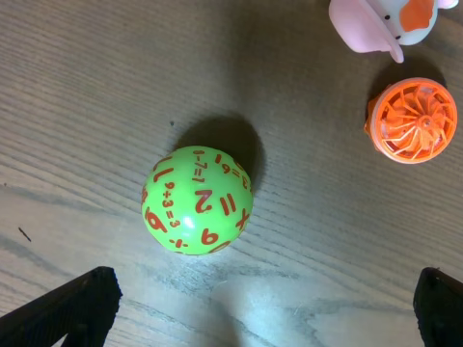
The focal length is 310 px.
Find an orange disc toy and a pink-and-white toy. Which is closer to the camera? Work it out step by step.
Orange disc toy: at (411, 121), depth ≈ 18.6 cm
Pink-and-white toy: at (379, 24), depth ≈ 16.1 cm
Compare the depths: 16.1 < 18.6
Closer to the camera: pink-and-white toy
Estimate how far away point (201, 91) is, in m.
0.211
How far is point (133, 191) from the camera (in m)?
0.228
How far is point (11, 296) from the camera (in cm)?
25.2
